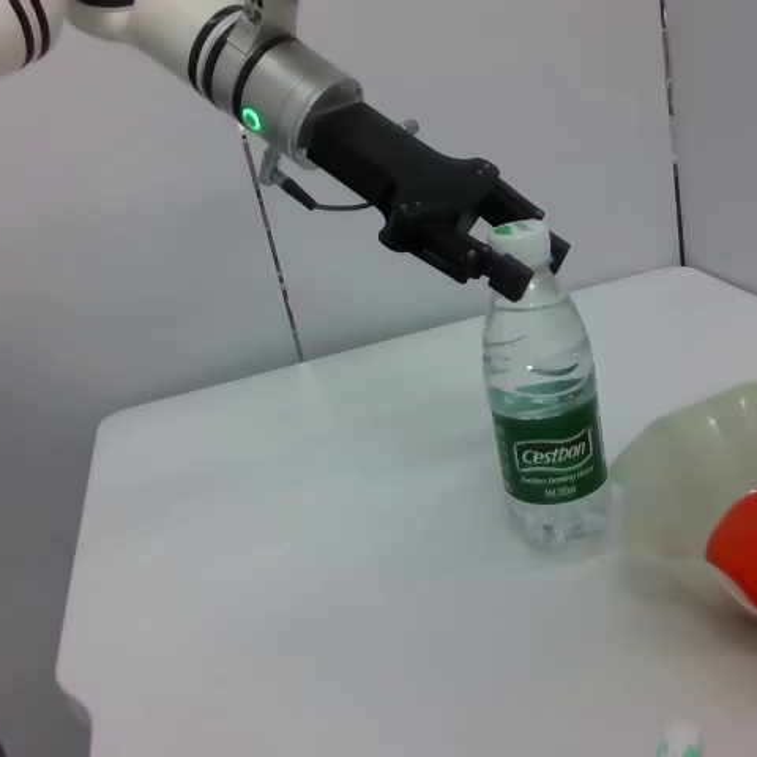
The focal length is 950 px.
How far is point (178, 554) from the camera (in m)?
0.64
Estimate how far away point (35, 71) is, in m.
0.79
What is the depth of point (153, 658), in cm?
54.2
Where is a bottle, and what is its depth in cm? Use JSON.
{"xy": [538, 355], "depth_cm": 49.6}
